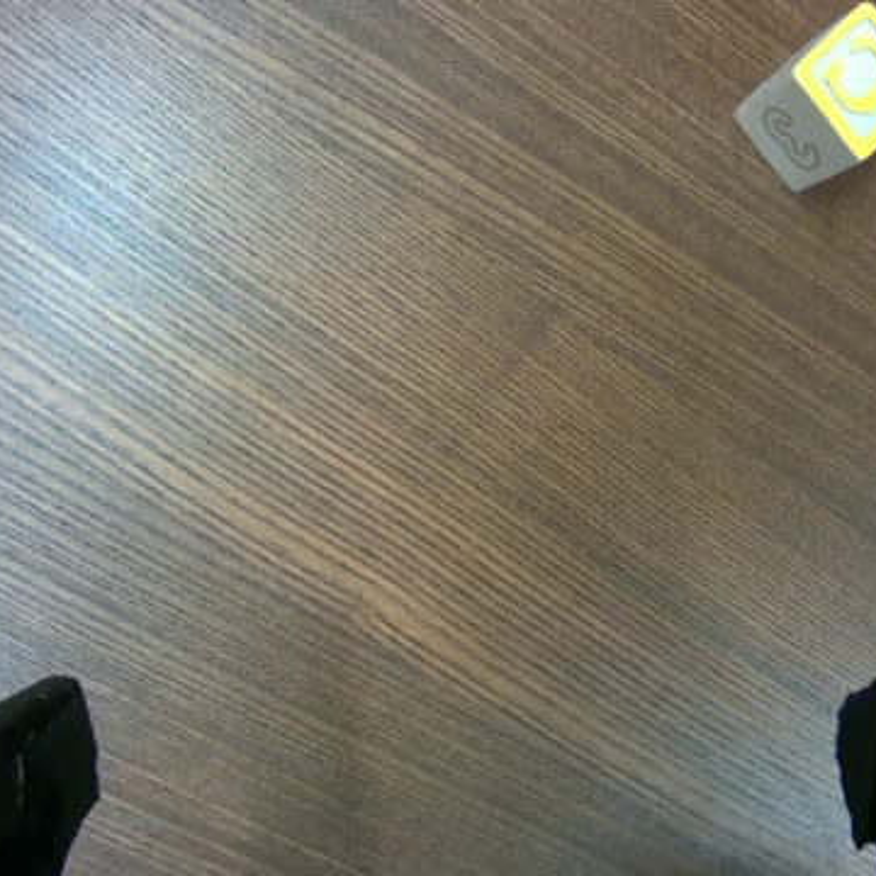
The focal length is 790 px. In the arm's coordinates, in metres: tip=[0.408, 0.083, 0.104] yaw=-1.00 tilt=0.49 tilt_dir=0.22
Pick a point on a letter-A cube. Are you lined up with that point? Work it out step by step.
Letter-A cube: at (850, 88)
Spot straight below the gripper: (399, 566)
Gap right in the image: about 0.110 m
Gap up in the image: about 0.124 m
Image right, in the arm's axes = (cos(yaw), sin(yaw)) = (cos(-1.00), sin(-1.00)) = (0.540, -0.841)
Image up, in the arm's axes = (-sin(yaw), cos(yaw)) = (0.841, 0.540)
Move = gap right * image right + gap up * image up = 0.110 * (0.540, -0.841) + 0.124 * (0.841, 0.540) = (0.164, -0.026) m
Target = tip + move = (0.408, 0.083) + (0.164, -0.026) = (0.572, 0.057) m
Distance to move = sqrt(0.164^2 + (-0.026)^2) = 0.166 m
Lined up (within 0.02 m)? 0.166 >= 0.02, so no
